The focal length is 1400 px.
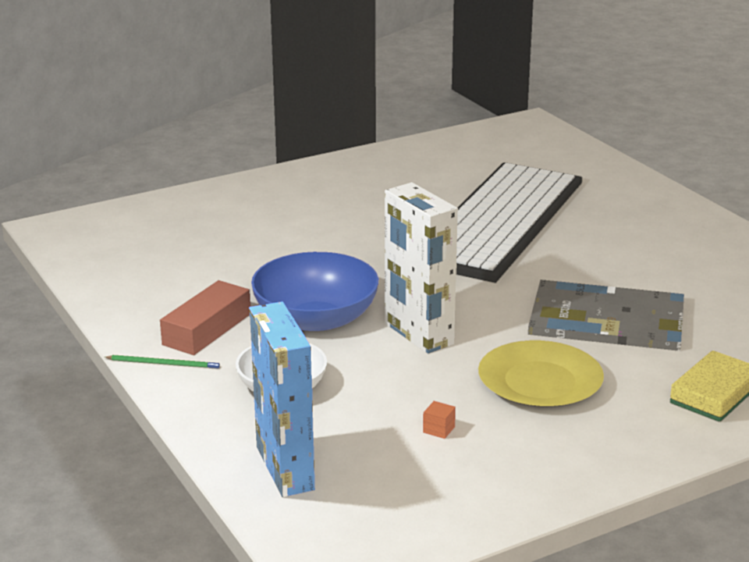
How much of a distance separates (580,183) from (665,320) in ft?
1.43

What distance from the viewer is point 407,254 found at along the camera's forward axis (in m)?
1.67

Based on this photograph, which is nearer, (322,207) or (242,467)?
(242,467)

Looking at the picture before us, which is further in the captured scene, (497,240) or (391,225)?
(497,240)

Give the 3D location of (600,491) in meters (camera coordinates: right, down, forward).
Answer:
(0.234, 0.217, 1.452)

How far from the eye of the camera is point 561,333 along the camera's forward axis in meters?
1.73

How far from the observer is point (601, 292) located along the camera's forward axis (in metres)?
1.81

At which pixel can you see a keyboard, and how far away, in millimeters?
(507, 217), 1996 millimeters

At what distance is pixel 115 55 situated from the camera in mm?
4468

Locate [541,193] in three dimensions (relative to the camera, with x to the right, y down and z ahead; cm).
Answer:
(24.5, -12.8, 206.7)

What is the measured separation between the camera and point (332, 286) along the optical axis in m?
1.82

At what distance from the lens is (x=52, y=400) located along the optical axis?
10.568ft

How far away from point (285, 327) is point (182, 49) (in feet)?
11.27

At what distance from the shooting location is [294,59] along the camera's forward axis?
3.70 meters

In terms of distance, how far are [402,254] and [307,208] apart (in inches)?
16.24

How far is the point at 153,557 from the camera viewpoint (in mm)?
2723

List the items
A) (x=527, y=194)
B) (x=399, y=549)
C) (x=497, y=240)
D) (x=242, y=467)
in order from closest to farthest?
(x=399, y=549) < (x=242, y=467) < (x=497, y=240) < (x=527, y=194)

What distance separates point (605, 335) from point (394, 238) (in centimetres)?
28.5

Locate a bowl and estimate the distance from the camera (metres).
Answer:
[317, 287], 1.821 metres
